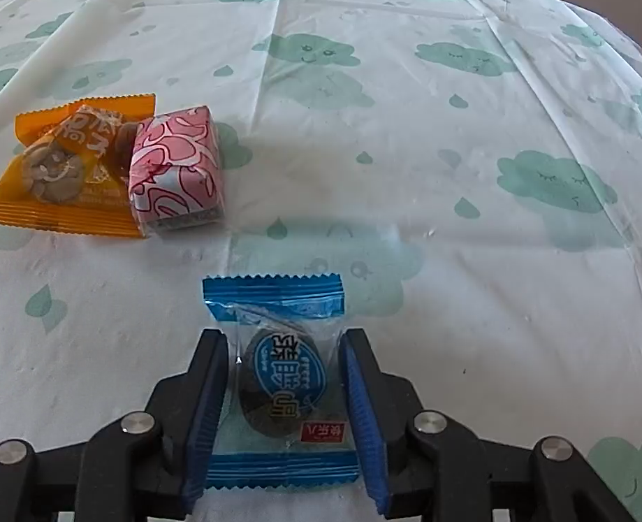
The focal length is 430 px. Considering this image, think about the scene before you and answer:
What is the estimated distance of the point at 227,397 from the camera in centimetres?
10.6

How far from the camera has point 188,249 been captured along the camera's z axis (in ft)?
0.498

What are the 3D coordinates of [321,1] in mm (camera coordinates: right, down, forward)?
(5, -209, 303)

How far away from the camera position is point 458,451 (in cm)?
7.2

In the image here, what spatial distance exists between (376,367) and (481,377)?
0.165 ft

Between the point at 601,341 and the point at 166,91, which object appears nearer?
the point at 601,341

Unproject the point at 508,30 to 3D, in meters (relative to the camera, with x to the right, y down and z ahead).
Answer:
(0.165, -0.190, 0.302)

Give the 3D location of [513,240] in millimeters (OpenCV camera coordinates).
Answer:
(79, -7, 164)

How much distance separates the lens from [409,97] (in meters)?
0.220

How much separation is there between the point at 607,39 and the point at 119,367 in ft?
1.617

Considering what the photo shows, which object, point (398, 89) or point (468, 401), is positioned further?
point (398, 89)

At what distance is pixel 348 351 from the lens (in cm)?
10.8

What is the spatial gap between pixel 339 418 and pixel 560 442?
5.7 cm

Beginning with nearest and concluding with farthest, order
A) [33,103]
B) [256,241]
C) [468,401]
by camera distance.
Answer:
[468,401], [256,241], [33,103]

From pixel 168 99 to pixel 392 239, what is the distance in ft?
0.466

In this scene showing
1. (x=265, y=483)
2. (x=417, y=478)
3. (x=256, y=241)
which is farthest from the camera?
(x=256, y=241)

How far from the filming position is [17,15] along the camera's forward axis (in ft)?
1.010

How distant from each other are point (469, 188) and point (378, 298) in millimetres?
73

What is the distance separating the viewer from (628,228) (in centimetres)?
17.4

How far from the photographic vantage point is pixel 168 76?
223 mm

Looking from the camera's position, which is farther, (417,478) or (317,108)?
(317,108)

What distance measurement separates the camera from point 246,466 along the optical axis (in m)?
0.101

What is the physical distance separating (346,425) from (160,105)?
184mm
